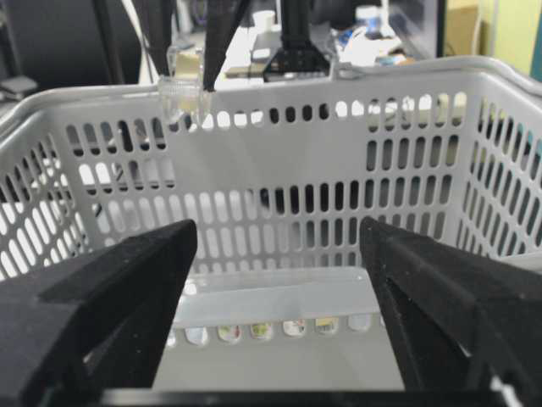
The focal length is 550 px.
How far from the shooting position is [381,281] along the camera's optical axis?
0.446ft

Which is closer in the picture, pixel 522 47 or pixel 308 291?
pixel 308 291

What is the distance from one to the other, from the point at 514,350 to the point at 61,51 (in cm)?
175.2

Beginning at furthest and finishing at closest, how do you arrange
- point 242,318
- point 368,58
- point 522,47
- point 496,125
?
point 522,47
point 368,58
point 496,125
point 242,318

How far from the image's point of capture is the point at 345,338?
0.263 m

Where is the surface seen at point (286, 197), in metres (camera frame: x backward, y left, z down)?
(-0.498, -0.017, -0.013)

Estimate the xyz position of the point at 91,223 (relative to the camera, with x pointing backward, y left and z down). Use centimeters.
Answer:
(-49.2, 15.8, 1.1)

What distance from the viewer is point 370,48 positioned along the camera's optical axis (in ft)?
3.782

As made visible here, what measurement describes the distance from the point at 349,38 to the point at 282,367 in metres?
1.068

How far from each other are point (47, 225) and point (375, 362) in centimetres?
27.5

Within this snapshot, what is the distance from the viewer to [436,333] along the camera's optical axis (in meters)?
0.122

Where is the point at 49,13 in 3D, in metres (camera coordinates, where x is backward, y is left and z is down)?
(-1.576, 0.626, -0.566)

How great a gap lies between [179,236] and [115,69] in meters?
0.823

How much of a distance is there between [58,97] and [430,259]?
0.407 metres

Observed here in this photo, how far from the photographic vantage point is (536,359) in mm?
77

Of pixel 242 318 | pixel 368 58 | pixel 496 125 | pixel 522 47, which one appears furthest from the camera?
pixel 522 47

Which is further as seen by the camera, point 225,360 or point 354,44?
point 354,44

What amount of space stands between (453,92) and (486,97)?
2.6cm

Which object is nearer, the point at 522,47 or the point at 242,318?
the point at 242,318

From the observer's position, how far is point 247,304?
0.225 meters

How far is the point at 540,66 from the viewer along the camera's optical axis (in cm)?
77.6

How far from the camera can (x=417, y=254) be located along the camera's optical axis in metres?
0.112

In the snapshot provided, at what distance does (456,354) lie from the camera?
11.7 cm
